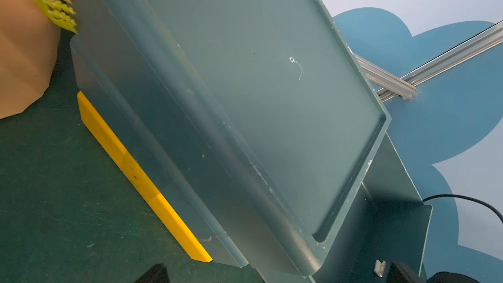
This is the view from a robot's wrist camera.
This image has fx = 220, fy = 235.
Estimate how far the flower pot at (25, 44) sits to the left or right of the gripper tips. (in inches) -> Best guess: 7.2 inches left.
How far must you still advance to be level with the flower pot at (25, 44)? (in inches) -> That'd be 4.1 inches.
In the image seen by the wrist camera, must the arm shift upward or downward to aim at the flower pot at (25, 44)? -> Direction: up.
